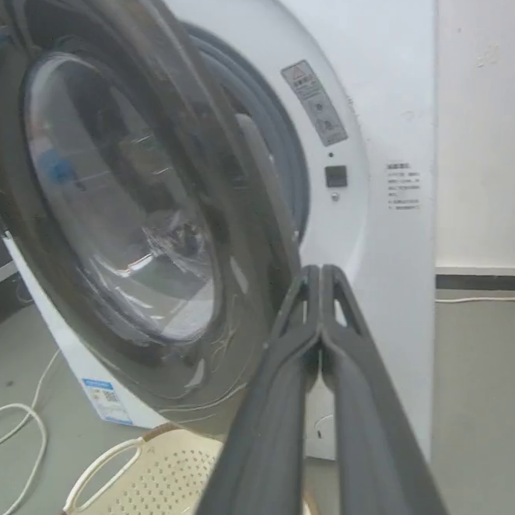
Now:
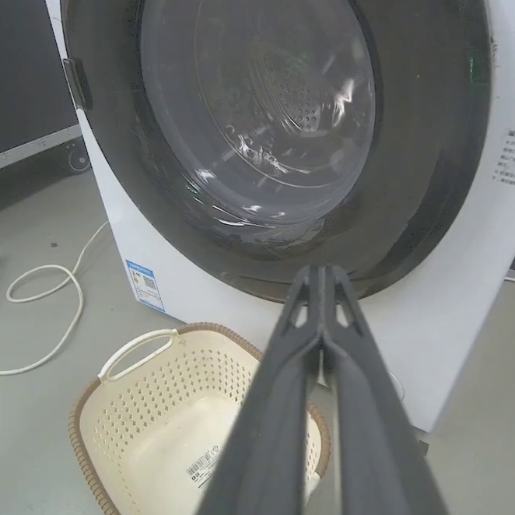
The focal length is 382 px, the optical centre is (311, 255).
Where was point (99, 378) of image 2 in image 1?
[65, 511]
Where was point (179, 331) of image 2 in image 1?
[145, 438]
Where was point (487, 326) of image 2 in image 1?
[458, 350]
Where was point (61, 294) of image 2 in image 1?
[23, 433]
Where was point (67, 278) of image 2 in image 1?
[26, 415]
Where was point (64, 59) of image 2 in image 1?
out of view
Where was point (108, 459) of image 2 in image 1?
out of view
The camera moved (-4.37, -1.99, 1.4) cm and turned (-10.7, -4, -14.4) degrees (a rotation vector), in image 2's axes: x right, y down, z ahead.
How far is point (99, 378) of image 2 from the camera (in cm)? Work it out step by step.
Match in image 1: (65, 511)
Lens distortion: too large to triangulate
Depth by eye ~ 49.5 cm
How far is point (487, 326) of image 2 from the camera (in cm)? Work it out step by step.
Match in image 1: (458, 350)
Lens distortion: small
Corrected for the turn = (458, 350) rotated by (10.7, 4, 14.4) degrees = (464, 315)
Parallax in x = 464 - 487 = -23 px
Pixels from centre = 464 - 311 = 153 px
Depth = (focal length * move right - pixels from centre * move ahead) / parallax = (382 * (-4.37) - 153 * 1.4) / (-23) = (-1669.34 - 214.2) / (-23) = -1883.54 / (-23) = 81.9 cm
